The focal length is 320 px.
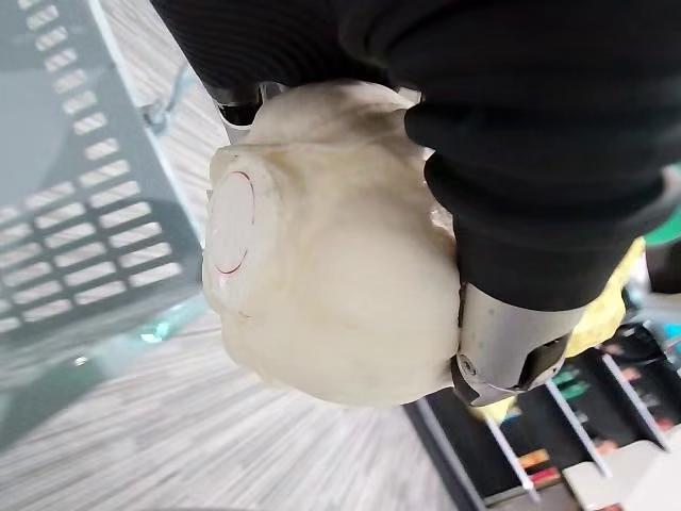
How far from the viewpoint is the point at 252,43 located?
0.09 metres

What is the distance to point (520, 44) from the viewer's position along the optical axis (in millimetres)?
47

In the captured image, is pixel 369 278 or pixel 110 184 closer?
pixel 369 278

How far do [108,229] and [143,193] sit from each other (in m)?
0.04

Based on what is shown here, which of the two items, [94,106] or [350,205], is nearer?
[350,205]

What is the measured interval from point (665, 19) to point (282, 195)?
70 mm

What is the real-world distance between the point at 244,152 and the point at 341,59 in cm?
3.8

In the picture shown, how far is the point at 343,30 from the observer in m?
0.06

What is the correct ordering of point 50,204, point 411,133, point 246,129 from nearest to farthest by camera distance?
point 411,133 < point 246,129 < point 50,204

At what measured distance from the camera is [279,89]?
10.9 cm

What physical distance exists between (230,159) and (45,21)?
0.887 ft

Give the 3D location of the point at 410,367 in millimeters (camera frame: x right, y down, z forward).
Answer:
(17, 28, 88)

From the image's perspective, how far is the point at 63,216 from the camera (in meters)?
0.23

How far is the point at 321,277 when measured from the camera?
7.9 cm

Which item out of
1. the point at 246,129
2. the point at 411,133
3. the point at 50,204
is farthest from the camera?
the point at 50,204

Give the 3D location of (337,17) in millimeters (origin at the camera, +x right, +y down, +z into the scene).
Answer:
(-3, -51, 66)

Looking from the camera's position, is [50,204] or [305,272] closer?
[305,272]

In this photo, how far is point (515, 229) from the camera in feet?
0.19

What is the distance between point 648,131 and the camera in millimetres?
49

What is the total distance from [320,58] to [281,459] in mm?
1003

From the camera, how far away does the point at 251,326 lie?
0.307 feet

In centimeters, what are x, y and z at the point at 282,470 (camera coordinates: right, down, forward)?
(-18.3, 55.1, 87.0)

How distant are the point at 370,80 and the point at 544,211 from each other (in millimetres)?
67
